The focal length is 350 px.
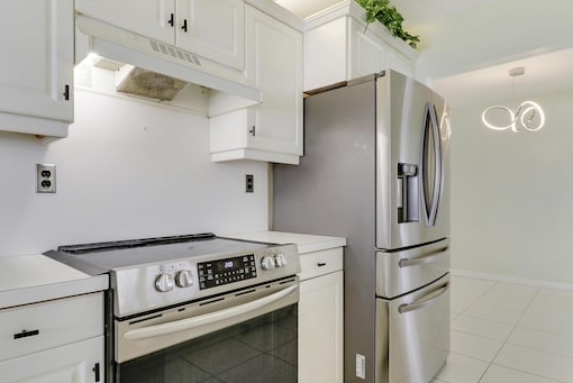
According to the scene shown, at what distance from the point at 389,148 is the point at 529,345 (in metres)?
2.22

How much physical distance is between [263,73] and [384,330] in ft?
5.23

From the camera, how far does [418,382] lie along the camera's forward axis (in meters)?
2.07

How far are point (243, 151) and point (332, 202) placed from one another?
0.61m

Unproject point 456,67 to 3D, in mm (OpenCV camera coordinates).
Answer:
(1299, -944, 2696)

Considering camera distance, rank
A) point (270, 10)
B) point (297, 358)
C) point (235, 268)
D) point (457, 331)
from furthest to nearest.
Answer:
point (457, 331), point (270, 10), point (297, 358), point (235, 268)

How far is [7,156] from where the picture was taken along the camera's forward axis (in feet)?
4.51

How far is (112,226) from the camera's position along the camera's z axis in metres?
1.68

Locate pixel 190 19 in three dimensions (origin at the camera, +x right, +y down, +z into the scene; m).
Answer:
(-0.46, -0.82, 1.66)

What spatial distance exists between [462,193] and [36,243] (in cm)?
511

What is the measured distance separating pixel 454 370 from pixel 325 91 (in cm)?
210

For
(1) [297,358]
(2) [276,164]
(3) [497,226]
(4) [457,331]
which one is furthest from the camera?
(3) [497,226]

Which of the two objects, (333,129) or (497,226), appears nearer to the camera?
(333,129)

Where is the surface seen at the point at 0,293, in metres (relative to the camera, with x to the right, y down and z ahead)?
(-0.74, 0.26, 0.89)

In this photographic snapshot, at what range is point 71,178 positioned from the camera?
1551mm

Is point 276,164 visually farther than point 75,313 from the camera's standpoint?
Yes

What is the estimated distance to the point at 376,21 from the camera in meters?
2.38

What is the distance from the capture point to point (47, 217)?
147cm

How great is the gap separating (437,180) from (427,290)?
0.69m

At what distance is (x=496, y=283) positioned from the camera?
4651mm

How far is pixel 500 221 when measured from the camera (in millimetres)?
4767

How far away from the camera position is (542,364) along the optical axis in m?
2.51

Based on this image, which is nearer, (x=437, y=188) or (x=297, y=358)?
(x=297, y=358)
